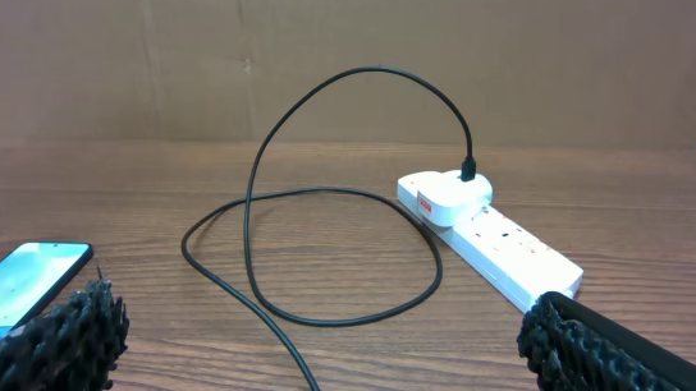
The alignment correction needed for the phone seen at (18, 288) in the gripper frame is 27.0 cm left and 17.4 cm down.
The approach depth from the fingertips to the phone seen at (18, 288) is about 19.9 cm.
